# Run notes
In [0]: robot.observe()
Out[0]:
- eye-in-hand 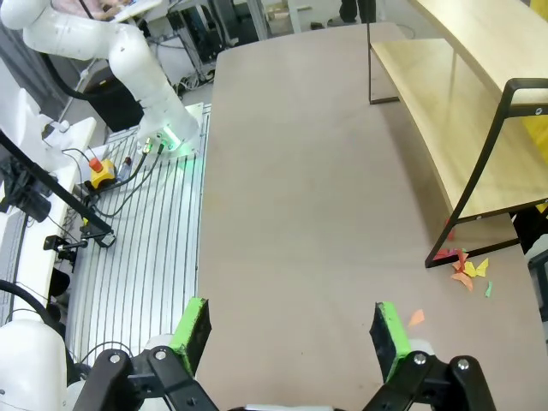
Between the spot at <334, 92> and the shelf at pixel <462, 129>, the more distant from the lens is the spot at <334, 92>.
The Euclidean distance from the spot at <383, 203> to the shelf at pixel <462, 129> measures 7.9 in.
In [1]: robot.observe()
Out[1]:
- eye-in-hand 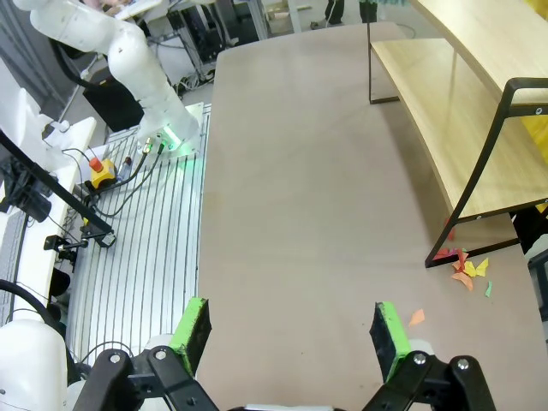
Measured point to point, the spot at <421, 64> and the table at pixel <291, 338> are 20.5 in apart.
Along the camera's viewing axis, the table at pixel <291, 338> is 17.9 in out.
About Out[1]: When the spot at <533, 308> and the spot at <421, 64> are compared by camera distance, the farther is the spot at <421, 64>.
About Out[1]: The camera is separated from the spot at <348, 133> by 24.9 in.
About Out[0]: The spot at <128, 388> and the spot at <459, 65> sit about 24.7 in from each other.
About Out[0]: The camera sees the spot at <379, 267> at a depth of 18.9 in.
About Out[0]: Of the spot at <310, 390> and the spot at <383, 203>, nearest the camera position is the spot at <310, 390>.
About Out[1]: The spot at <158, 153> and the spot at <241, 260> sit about 20.7 in from each other.
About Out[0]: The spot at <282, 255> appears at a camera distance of 20.9 in.
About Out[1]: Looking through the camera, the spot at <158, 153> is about 35.0 in away.
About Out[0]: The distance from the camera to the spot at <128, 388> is 3.3 in.
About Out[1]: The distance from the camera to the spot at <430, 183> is 20.9 in.
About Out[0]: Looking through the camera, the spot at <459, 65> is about 17.7 in away.
